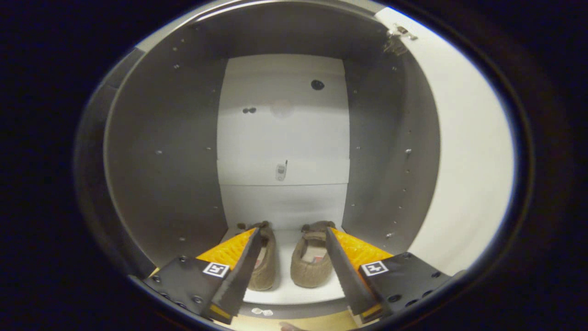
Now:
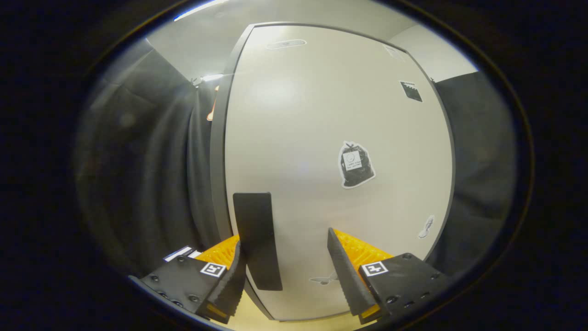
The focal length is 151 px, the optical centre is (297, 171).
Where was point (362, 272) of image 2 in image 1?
on the gripper
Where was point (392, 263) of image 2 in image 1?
on the gripper
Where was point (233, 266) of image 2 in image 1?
on the gripper
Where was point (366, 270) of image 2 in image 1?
on the gripper
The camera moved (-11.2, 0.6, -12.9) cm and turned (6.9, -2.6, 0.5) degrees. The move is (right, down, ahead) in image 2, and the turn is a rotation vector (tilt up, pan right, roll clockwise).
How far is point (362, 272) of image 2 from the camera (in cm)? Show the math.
Same point in image 1: it moves with the camera, so can't triangulate
Estimated depth ≈ 6.2 cm
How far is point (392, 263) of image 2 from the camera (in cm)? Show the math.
Same point in image 1: it moves with the camera, so can't triangulate
Estimated depth ≈ 6.0 cm
